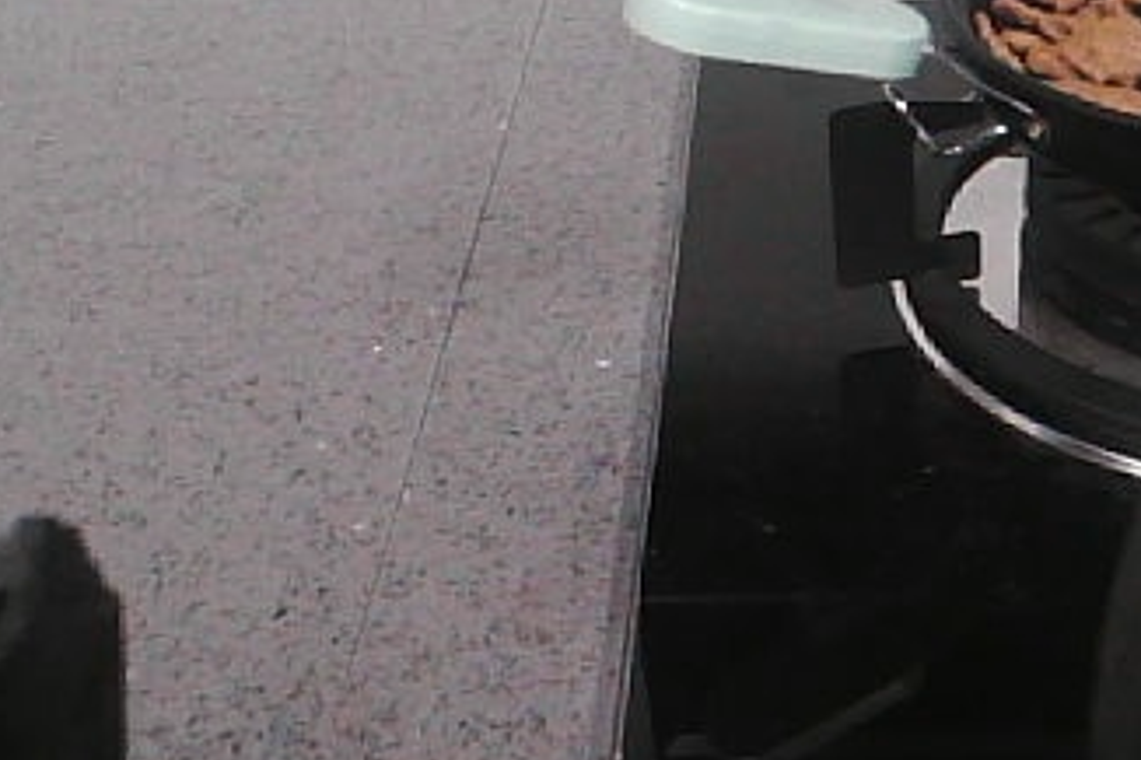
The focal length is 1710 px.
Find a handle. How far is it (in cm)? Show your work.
Pixel: (715, 12)
Edges: (628, 0), (930, 41)
Apparent size = √((930 − 628)² + (41 − 0)²) = 305 px
True size ≈ 6.3 cm
Depth = focal length × true size / apparent size = 1710 × 6.3 / 305 = 35.3 cm
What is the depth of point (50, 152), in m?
0.565
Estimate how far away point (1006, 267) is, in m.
0.432
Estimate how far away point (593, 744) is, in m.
0.340
